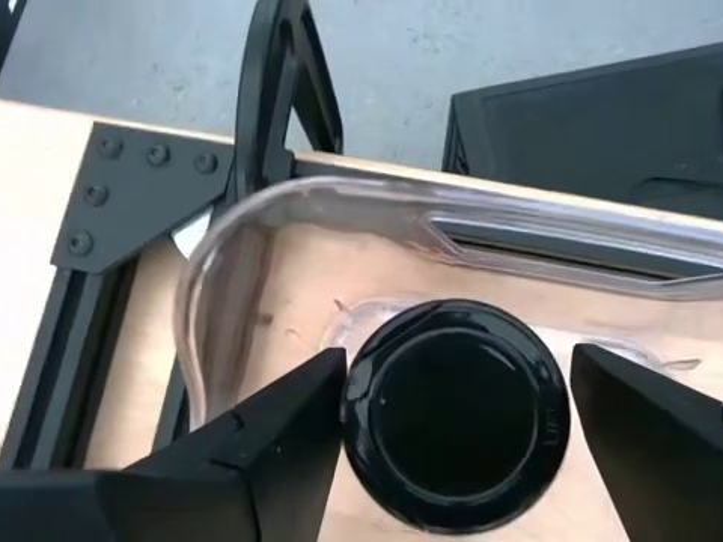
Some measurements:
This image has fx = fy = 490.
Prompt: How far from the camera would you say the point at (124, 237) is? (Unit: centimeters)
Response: 19.1 centimeters

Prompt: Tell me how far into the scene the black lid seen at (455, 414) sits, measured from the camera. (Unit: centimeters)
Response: 8.8 centimeters

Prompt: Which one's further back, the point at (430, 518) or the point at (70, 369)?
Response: The point at (70, 369)

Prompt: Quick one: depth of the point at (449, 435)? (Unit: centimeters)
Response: 8.8 centimeters

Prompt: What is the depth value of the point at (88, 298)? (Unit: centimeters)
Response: 19.4 centimeters

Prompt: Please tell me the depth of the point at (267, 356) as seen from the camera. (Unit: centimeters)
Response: 20.3 centimeters

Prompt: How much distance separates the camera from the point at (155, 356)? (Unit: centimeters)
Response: 20.3 centimeters

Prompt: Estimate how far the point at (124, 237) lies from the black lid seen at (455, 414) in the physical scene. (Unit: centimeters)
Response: 15.2 centimeters

